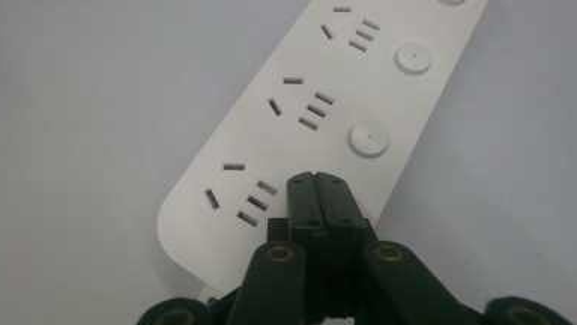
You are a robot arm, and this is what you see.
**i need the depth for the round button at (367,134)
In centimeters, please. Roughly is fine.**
12 cm

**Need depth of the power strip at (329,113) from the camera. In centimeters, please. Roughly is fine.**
12 cm

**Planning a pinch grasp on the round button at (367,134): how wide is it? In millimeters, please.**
14 mm

